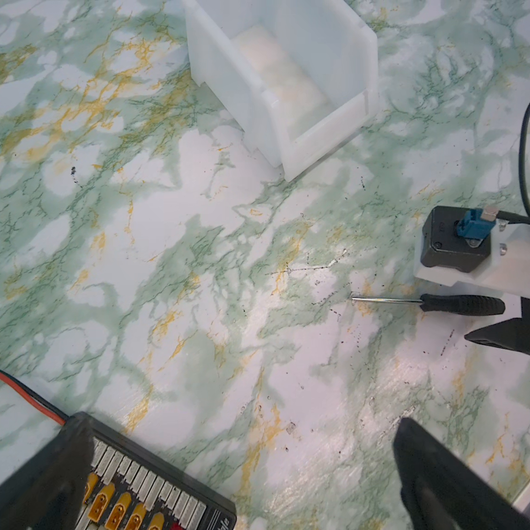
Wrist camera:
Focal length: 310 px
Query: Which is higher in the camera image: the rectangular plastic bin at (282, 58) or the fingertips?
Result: the rectangular plastic bin at (282, 58)
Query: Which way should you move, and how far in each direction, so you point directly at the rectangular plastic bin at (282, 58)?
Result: 5.2 cm right; 11.8 cm up
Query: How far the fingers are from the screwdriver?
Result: around 28.6 cm
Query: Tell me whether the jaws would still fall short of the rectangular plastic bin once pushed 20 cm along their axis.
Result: yes
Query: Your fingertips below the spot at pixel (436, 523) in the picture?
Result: no
